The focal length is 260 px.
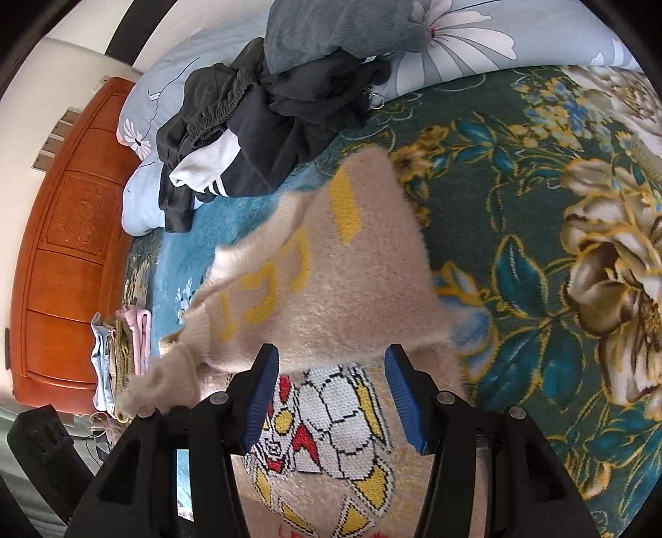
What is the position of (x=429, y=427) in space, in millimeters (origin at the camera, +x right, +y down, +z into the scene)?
(31, 45, 66)

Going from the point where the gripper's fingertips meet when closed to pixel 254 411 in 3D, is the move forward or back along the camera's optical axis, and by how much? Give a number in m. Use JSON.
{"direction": "back", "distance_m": 0.052}

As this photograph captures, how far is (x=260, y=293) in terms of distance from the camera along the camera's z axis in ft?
0.764

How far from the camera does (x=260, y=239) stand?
262 mm

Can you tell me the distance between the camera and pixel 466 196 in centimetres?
16.9

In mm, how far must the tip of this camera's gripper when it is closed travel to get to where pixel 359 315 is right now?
38

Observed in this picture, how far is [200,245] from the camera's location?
1.371 ft

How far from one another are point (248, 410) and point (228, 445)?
0.015 m

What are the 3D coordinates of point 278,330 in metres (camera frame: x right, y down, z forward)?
(-0.043, 0.039, 0.207)

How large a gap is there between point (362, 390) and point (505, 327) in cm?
11.0

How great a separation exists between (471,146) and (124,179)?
4.421 feet

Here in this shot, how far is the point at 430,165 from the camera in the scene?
0.190 m

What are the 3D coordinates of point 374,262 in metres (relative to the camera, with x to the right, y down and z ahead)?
(0.027, -0.013, 0.152)

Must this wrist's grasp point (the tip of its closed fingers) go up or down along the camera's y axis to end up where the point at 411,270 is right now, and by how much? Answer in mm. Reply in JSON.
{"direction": "up", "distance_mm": 45}

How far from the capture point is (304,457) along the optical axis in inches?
7.44

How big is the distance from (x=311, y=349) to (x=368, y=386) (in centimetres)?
4.9

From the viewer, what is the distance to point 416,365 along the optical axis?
15.3 cm

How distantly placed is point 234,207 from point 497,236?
0.357 m

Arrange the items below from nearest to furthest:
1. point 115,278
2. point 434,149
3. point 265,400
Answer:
point 265,400 < point 434,149 < point 115,278

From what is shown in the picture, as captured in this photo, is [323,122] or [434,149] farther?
[323,122]

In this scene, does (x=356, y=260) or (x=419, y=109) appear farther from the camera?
(x=419, y=109)

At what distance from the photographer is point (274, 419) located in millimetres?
218

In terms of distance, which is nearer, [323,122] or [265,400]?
[265,400]

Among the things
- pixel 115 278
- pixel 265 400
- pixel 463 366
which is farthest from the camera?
pixel 115 278

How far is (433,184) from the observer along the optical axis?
18.6 cm

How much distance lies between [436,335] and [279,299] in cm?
13.1

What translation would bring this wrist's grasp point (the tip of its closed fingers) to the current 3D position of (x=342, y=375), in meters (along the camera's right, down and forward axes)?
(0.008, 0.032, 0.053)
